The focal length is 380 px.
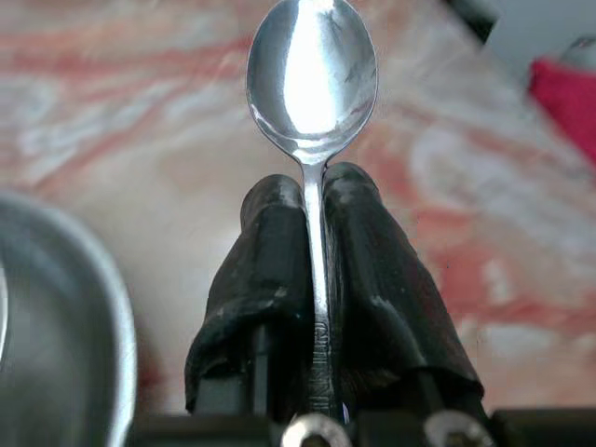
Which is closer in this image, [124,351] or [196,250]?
[124,351]

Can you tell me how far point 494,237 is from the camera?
0.708ft

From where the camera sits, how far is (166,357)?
14.6 cm

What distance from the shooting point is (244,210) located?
93 mm

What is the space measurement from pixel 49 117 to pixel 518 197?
1.030 feet

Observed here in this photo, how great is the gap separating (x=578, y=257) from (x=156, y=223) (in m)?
0.236

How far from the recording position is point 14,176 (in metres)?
0.212

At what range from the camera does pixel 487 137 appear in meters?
0.286

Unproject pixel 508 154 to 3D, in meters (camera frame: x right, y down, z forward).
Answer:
(0.156, -0.048, 0.273)

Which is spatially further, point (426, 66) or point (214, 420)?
point (426, 66)

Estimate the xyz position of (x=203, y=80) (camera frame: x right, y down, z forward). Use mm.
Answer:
(-75, -112, 301)

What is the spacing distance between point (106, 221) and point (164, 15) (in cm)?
28.0

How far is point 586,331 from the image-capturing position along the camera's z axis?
0.181 meters

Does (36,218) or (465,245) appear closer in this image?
(36,218)

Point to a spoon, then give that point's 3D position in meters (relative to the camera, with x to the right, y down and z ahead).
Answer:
(313, 74), at (0.005, -0.043, 0.110)

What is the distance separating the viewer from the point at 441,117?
298 mm

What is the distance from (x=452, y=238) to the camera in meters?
0.212

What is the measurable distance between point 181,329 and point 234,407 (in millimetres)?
96
